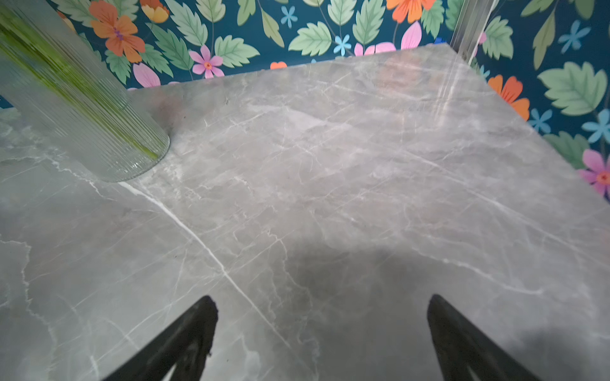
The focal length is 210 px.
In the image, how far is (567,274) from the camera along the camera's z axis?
15.3 centimetres

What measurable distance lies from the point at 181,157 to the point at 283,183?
148mm

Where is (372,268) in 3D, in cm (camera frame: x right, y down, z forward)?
(4.6, 6.1, 16.8)

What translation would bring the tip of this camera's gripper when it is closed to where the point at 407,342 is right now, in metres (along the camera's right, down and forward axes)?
(0.060, 0.045, 0.045)

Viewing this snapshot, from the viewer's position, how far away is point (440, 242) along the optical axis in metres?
0.17

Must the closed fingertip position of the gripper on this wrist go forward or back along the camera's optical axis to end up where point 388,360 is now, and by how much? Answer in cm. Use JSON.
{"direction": "forward", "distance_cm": 4.0}

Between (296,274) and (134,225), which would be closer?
(296,274)

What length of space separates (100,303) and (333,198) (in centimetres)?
21.1

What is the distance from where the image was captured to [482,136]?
0.24 meters

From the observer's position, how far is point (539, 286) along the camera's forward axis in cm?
15.0

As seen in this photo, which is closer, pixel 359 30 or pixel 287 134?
pixel 287 134

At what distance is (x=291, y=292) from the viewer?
6.47 inches

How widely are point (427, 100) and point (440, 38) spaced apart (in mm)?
188

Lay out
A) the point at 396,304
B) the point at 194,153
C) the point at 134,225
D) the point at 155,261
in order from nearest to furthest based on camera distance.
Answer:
1. the point at 396,304
2. the point at 155,261
3. the point at 134,225
4. the point at 194,153

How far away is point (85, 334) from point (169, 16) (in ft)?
1.33

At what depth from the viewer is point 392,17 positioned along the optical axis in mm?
364

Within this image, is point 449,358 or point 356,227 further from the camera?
point 356,227

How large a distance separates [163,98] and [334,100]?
0.29 m

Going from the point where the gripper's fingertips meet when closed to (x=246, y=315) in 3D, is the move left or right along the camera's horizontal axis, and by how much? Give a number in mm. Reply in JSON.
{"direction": "left", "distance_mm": 51}

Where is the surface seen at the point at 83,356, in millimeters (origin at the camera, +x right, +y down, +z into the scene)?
(-166, 114, 153)

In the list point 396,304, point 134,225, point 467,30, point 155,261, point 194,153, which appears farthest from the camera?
point 467,30

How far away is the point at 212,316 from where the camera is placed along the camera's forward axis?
108 mm

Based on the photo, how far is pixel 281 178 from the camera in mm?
232

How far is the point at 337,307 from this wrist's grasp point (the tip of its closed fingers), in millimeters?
70

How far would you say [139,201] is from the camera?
23.5 centimetres

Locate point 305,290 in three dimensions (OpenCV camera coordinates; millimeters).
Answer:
(-7, 75, 164)

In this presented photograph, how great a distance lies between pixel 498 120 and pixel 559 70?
0.349ft
